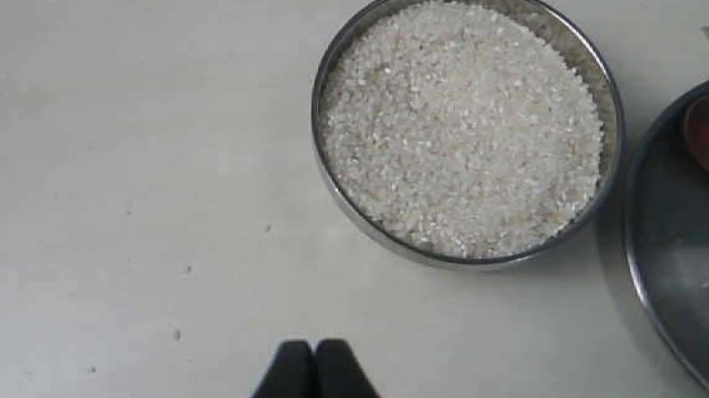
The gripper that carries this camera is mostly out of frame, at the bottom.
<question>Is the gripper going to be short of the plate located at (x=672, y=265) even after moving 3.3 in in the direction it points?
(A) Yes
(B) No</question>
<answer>A</answer>
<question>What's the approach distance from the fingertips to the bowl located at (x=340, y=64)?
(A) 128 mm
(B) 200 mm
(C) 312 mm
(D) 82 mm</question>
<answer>B</answer>
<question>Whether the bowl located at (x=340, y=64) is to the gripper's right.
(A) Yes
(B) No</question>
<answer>A</answer>
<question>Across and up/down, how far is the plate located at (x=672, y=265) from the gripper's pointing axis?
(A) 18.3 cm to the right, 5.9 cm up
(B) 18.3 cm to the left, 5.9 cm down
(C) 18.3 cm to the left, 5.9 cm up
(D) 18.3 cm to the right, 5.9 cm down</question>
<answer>D</answer>
